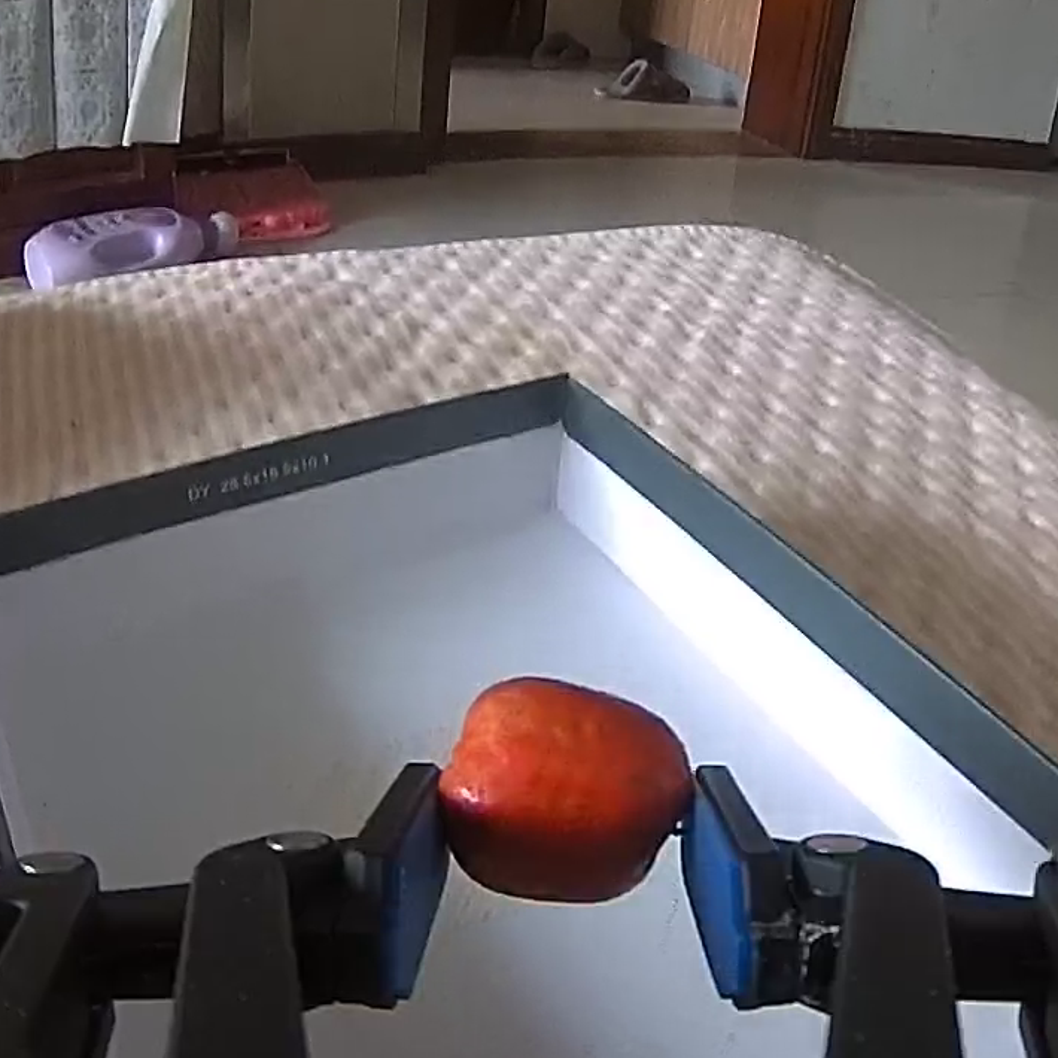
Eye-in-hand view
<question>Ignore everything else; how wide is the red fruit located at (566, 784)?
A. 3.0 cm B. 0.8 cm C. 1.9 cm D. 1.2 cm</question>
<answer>A. 3.0 cm</answer>
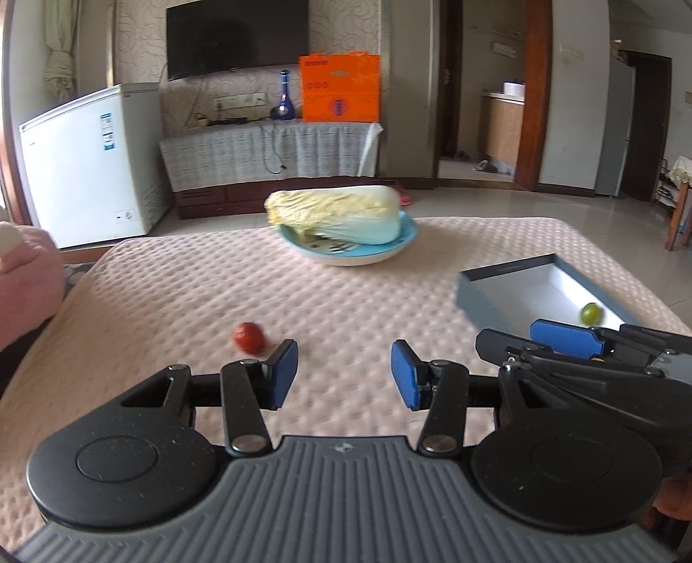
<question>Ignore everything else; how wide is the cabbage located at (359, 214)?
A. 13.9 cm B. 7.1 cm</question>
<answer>B. 7.1 cm</answer>
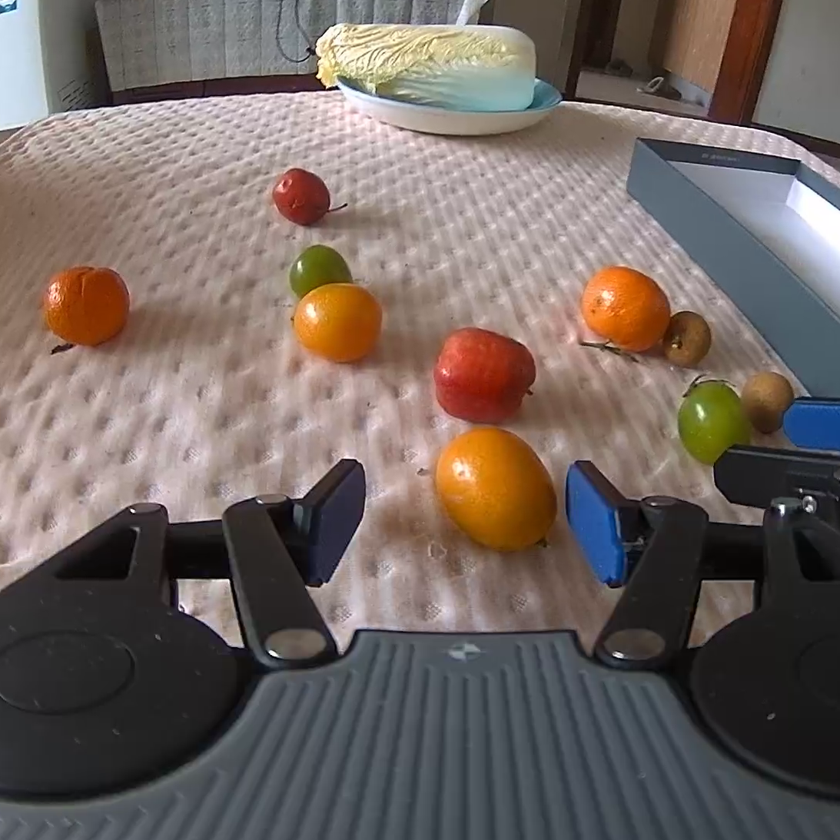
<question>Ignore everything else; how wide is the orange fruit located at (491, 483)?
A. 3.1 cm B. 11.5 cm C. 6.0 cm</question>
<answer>A. 3.1 cm</answer>
